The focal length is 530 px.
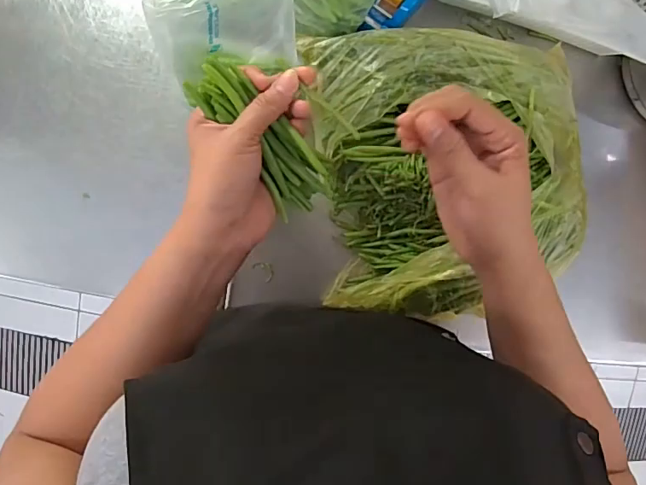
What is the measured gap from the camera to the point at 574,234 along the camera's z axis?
49.2 centimetres

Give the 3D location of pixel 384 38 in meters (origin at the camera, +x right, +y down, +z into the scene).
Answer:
(0.063, -0.202, 0.492)

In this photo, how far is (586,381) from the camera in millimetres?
364

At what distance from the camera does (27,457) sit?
0.979ft

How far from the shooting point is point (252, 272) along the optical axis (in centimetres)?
56.1

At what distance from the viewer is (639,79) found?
567mm

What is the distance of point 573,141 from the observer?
506 mm

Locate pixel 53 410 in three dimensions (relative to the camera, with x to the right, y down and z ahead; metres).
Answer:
(-0.200, 0.125, 0.341)

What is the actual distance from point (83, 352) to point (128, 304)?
5.3cm

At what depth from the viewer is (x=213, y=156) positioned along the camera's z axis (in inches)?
13.65

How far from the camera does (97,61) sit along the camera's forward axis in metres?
0.551

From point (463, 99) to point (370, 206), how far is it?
231 millimetres

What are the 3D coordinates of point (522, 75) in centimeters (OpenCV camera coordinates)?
(20.7, -17.1, 49.5)

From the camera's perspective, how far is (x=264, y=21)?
43.5 centimetres
